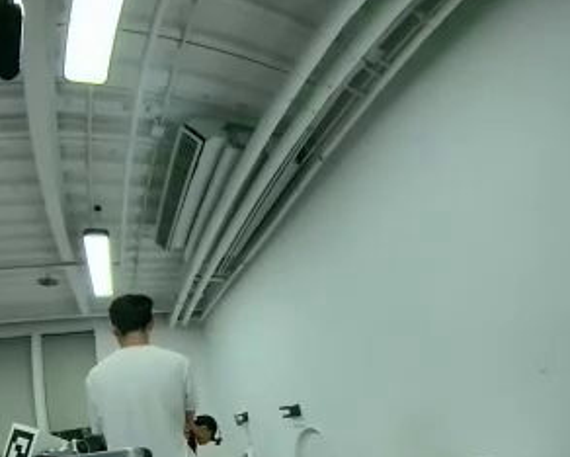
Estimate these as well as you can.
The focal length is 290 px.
Which of these two is further from the camera: point x=243, y=403, point x=364, y=411? point x=243, y=403
Which of these two is further from the camera: point x=364, y=176, point x=407, y=454? point x=364, y=176
Which of these two is further from the camera: point x=350, y=334, point x=250, y=110? point x=250, y=110
Work out how far point x=348, y=444 is from the camera's viewpoint. roughly 1.45 m
What is the Euclidean distance between point x=250, y=110 and point x=364, y=176? roughly 0.91 m
